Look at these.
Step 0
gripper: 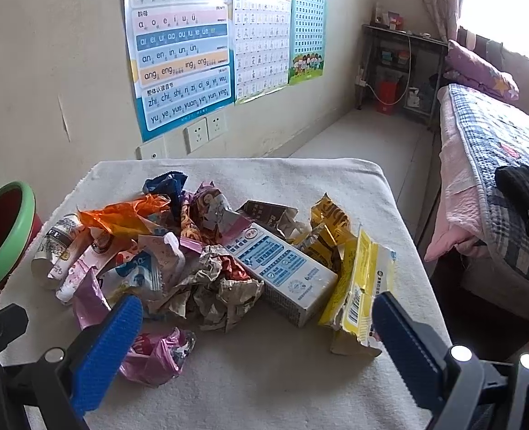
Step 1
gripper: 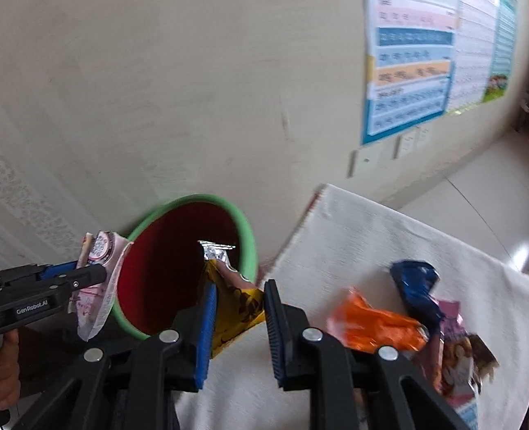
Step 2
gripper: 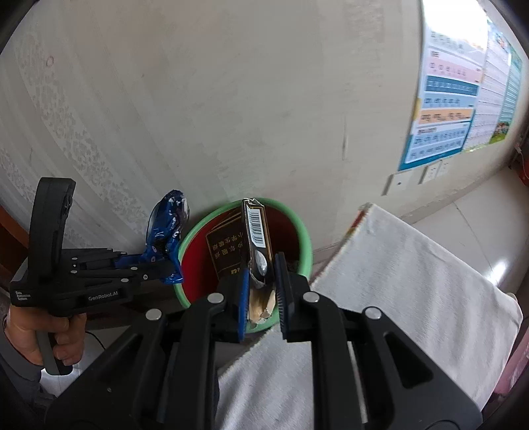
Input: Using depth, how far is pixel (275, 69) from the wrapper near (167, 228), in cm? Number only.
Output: 25.6
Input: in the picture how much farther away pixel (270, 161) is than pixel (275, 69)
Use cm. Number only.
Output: 13.0
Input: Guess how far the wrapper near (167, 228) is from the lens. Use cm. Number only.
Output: 21.3
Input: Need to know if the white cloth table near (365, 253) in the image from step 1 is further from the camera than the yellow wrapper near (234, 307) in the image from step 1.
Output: Yes
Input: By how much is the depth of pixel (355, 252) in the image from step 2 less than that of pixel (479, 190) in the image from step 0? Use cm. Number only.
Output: 6.0
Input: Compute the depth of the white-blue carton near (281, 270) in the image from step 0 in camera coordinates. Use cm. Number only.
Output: 25.5
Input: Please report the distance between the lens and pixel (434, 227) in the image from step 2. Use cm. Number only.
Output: 71.9
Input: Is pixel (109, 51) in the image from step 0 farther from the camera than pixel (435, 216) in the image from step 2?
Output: No
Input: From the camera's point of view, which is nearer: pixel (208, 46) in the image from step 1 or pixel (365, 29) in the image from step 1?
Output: pixel (208, 46) in the image from step 1
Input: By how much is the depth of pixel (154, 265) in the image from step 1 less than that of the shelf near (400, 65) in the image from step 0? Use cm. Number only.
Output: 147.5
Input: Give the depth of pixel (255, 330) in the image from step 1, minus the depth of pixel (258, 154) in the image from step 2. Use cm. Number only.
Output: -6.0
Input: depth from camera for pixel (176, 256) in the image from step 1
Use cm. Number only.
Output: 47.8
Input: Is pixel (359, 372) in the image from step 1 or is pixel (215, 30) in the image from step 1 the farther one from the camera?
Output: pixel (215, 30) in the image from step 1
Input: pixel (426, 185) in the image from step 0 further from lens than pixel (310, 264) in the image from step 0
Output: Yes
